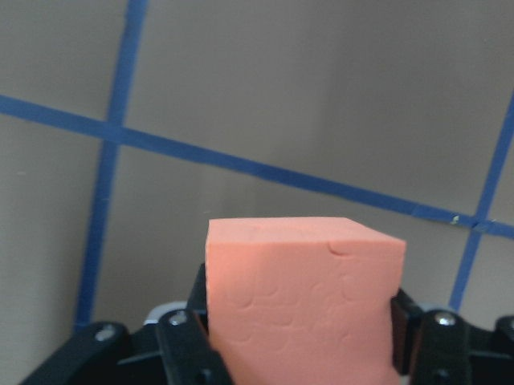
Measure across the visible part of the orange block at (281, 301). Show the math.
True size ≈ 5.9 cm
Edge pixels: (207, 301), (389, 301)
Size in pixels = 389 − 207 = 182 px
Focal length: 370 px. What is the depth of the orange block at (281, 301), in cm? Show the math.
Depth = focal length × true size / size in pixels = 370 × 5.9 / 182 = 12.0 cm
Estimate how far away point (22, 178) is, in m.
0.215
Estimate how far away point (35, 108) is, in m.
0.211
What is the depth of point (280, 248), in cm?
11.7
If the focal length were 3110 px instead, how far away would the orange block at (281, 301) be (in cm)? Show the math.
Depth = focal length × true size / size in pixels = 3110 × 5.9 / 182 = 100.8 cm
